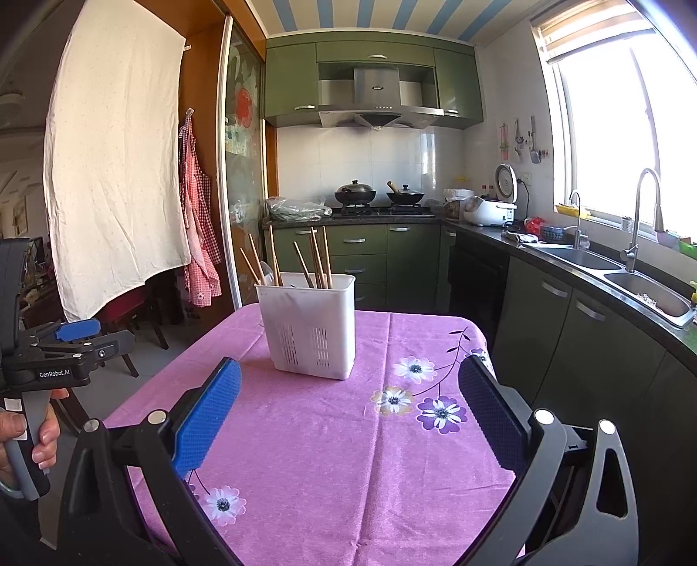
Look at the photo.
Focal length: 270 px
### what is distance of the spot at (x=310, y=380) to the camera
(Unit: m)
0.415 meters

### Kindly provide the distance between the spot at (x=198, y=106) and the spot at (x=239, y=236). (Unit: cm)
82.1 centimeters

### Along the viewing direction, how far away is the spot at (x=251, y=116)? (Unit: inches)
58.8 inches

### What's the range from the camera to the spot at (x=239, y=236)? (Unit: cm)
146.5 centimeters

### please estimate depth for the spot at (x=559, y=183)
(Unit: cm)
115.0 centimeters

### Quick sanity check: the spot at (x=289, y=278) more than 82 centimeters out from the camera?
No

